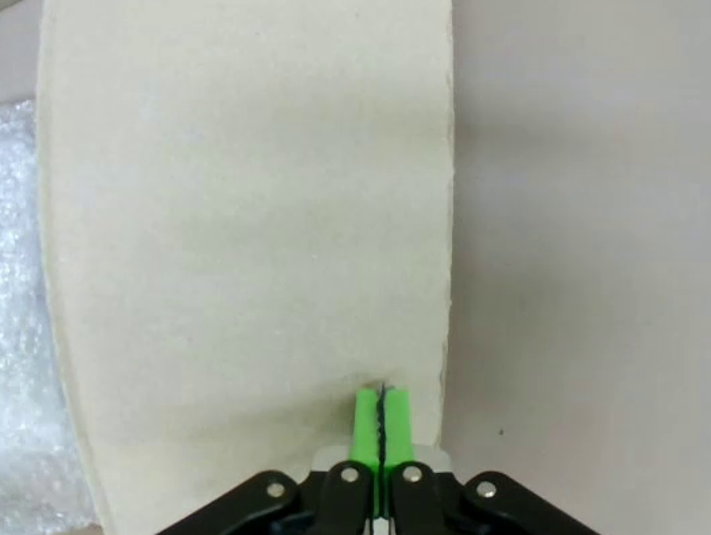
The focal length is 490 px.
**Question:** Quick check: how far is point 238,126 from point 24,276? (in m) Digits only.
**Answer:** 0.177

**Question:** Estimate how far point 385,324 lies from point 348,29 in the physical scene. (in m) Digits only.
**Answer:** 0.090

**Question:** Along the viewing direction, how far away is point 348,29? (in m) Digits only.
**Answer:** 0.130

